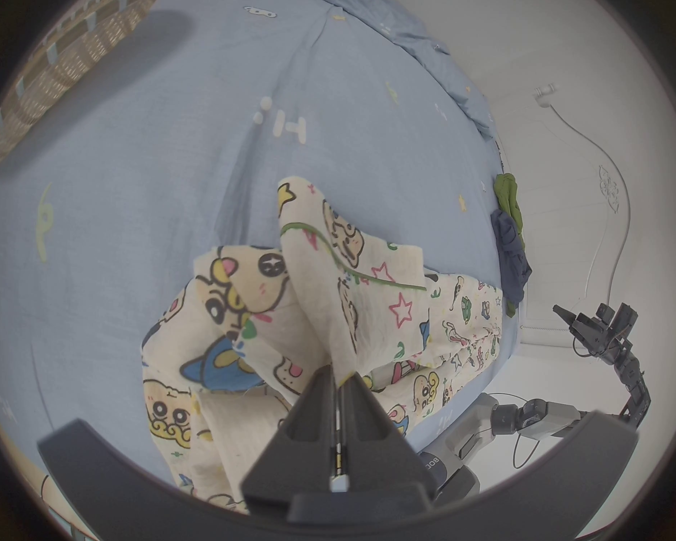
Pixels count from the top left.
Query: Does the spot at 358,265 appear deeper in the image than the spot at 492,321?
(A) No (B) Yes
Result: (A) No
Query: Is the spot at 242,157 or is the spot at 435,243 the farther one from the camera?
(A) the spot at 242,157 (B) the spot at 435,243
Result: (B) the spot at 435,243
Query: Please report the distance between the lens and the spot at 442,307.
(A) 134 mm (B) 208 mm
Result: (B) 208 mm
Query: what depth is the spot at 388,341 at
(A) 36 mm (B) 234 mm (C) 125 mm (D) 67 mm
Result: (C) 125 mm
Query: Please report the distance between the lens and the spot at 487,285.
(A) 160 mm (B) 327 mm
Result: (B) 327 mm
Query: Distance of the spot at 487,285 relative to the spot at 358,265?
(A) 354 mm (B) 193 mm (C) 651 mm (D) 1195 mm
Result: (A) 354 mm
